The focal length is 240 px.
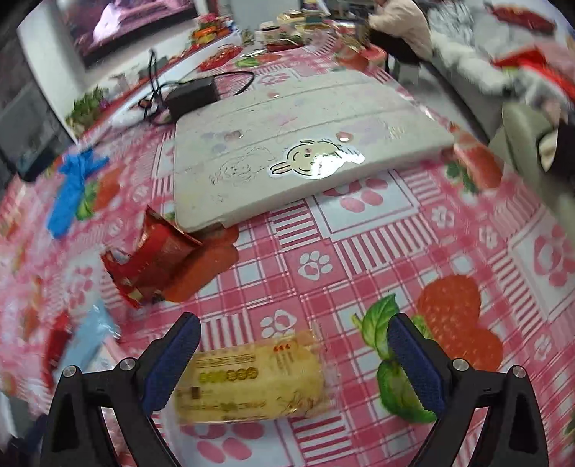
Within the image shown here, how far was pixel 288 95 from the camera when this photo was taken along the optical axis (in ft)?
0.747

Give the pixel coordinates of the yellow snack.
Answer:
(253, 384)

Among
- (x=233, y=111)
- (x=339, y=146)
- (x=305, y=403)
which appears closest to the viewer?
(x=305, y=403)

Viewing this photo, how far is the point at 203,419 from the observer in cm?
8.0

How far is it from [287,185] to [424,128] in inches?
5.56

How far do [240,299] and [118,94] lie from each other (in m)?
2.356

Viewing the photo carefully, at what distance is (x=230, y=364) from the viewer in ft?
0.311

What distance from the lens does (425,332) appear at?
10.1 centimetres

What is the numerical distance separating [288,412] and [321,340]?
40mm

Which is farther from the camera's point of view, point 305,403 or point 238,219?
point 238,219

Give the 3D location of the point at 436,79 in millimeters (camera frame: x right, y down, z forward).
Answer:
(1274, -1377, 1433)

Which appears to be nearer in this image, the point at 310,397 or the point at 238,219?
the point at 310,397

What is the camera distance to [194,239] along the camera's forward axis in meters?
0.145

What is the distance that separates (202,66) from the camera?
203.6 cm

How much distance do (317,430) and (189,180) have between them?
7.32 inches

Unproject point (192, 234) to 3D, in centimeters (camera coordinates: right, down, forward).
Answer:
(-6.2, 0.0, 14.7)

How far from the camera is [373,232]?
0.457 ft

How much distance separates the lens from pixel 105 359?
0.097 m
